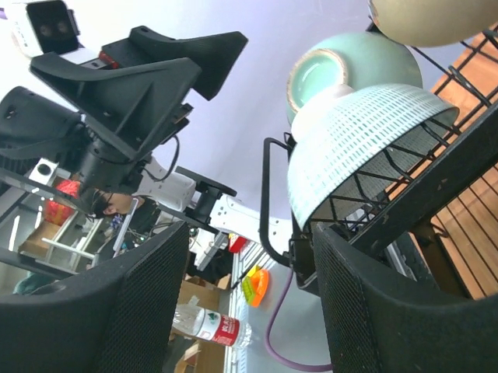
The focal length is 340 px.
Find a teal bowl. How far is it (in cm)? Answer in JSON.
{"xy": [359, 60], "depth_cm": 24.1}
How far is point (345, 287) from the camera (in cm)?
9.0
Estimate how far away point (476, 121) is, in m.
0.141
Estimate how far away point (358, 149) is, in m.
0.157
